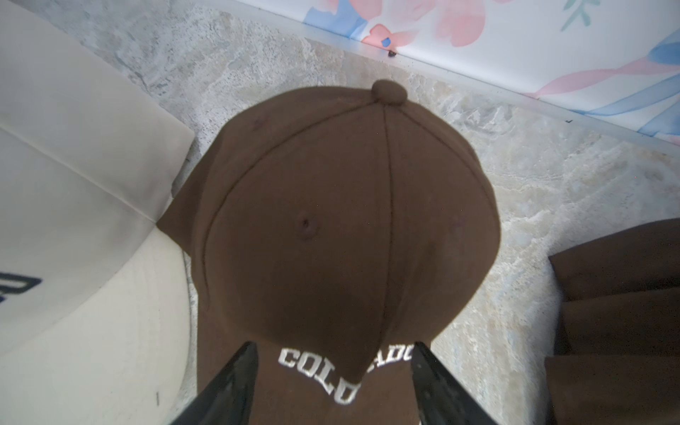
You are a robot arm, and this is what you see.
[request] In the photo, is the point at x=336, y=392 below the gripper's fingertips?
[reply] Yes.
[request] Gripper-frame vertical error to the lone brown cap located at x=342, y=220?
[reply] It's 5 cm up.
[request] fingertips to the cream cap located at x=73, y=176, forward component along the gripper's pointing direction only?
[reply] Estimated 3 cm.
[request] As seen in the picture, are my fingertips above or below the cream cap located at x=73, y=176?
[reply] In the picture, the fingertips are below the cream cap located at x=73, y=176.
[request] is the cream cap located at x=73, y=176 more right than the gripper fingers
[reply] No.
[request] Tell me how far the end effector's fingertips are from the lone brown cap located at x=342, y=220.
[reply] 5 cm in a straight line.
